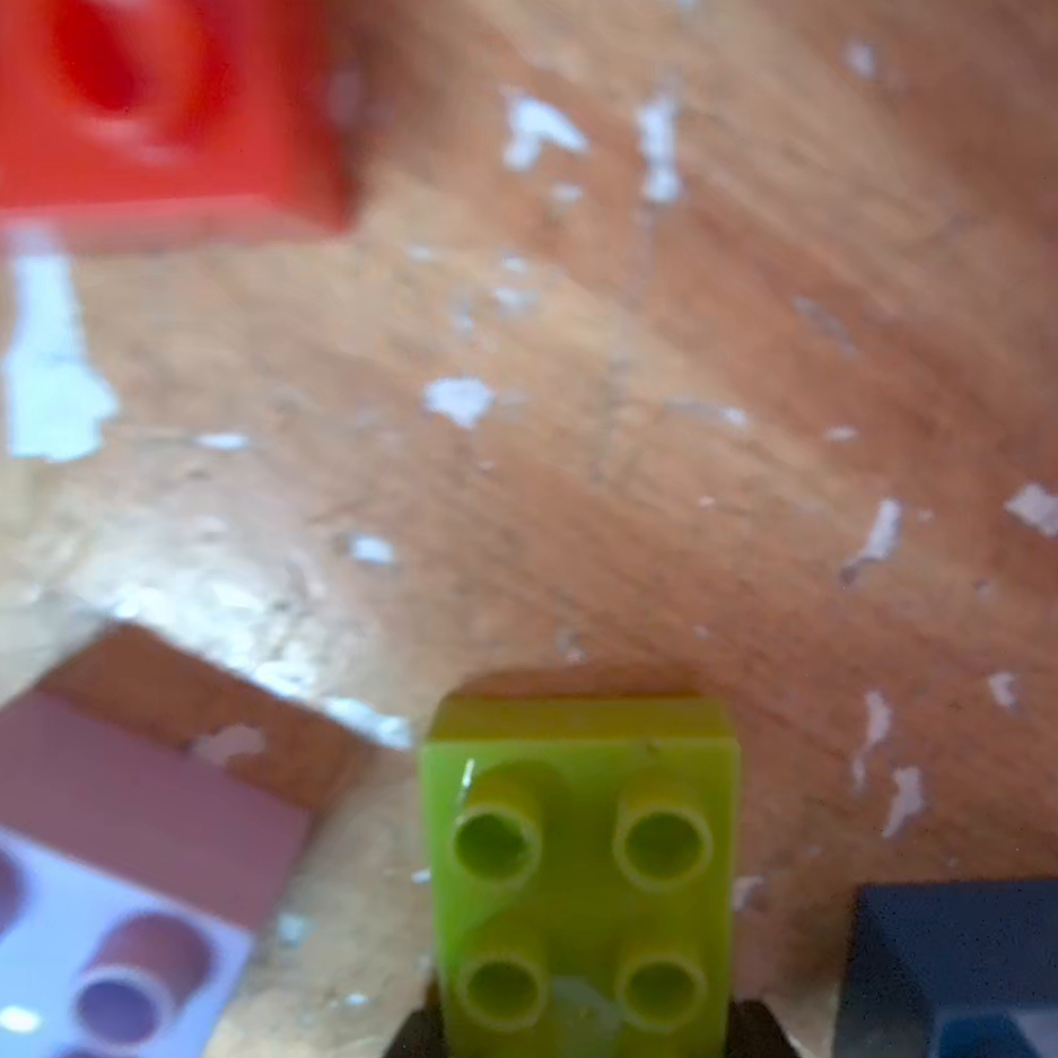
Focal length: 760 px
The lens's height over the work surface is 0.077m.
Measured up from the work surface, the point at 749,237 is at 0.000m.
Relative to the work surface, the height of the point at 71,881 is 0.018m.
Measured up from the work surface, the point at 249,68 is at 0.020m.
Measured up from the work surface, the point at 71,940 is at 0.018m.
